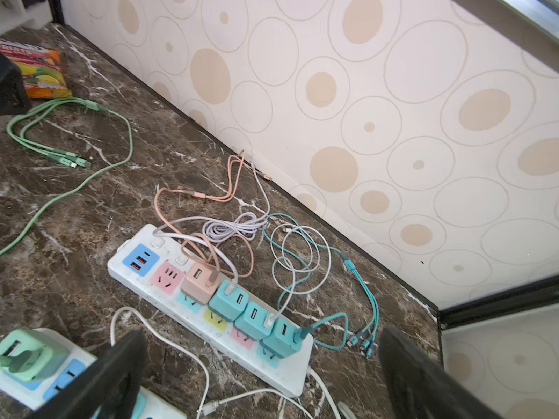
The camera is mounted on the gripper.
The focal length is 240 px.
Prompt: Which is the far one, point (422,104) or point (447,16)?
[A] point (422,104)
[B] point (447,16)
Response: [A]

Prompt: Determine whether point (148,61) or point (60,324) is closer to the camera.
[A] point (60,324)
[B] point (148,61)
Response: [A]

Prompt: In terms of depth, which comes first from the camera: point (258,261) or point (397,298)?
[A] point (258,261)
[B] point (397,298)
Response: [A]

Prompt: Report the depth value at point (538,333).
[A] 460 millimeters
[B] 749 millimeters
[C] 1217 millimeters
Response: [A]

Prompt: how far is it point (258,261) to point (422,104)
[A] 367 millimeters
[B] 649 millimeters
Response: [A]

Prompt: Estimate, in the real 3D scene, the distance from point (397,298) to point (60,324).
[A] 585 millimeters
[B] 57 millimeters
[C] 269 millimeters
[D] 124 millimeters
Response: [A]

